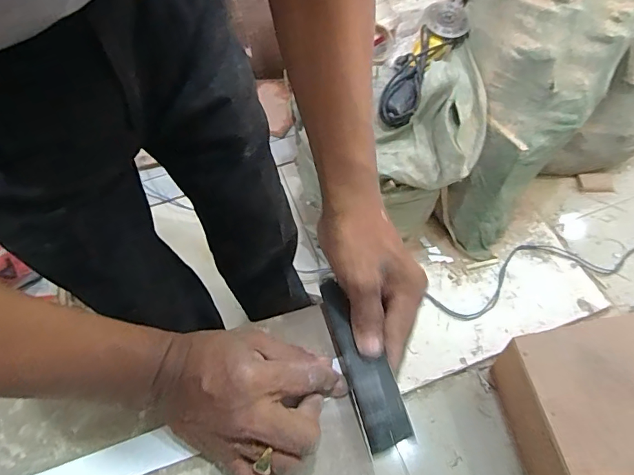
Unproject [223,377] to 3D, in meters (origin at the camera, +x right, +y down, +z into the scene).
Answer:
(-0.063, 0.095, 0.303)

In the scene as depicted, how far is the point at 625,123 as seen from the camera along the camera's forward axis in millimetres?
1088

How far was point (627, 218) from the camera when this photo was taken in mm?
1151

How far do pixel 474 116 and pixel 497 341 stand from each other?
0.50 meters

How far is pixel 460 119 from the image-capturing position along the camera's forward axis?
0.88 meters

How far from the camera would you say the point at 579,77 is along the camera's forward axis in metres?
0.84

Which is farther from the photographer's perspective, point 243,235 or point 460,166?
point 460,166

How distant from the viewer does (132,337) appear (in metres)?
0.32

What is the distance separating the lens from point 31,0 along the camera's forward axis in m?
0.25

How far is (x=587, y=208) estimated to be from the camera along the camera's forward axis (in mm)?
1181

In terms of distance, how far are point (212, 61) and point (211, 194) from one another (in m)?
0.20

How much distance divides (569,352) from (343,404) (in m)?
0.60

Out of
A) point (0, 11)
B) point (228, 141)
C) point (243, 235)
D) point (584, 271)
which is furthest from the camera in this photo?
point (584, 271)

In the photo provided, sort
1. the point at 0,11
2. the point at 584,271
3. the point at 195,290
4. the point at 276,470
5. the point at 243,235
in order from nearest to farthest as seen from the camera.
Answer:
the point at 0,11 → the point at 276,470 → the point at 243,235 → the point at 195,290 → the point at 584,271

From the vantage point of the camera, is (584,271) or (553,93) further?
(584,271)

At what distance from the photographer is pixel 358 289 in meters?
0.33

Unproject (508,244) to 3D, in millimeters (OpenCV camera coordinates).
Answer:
(481, 19, 1121)

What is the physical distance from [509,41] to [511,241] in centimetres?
48.2

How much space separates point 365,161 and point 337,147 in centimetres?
2.4

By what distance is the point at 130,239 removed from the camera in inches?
21.14

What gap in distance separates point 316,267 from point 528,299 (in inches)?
20.22

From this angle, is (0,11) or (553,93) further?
(553,93)

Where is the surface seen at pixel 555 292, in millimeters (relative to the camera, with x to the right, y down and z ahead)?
(559, 128, 1044)
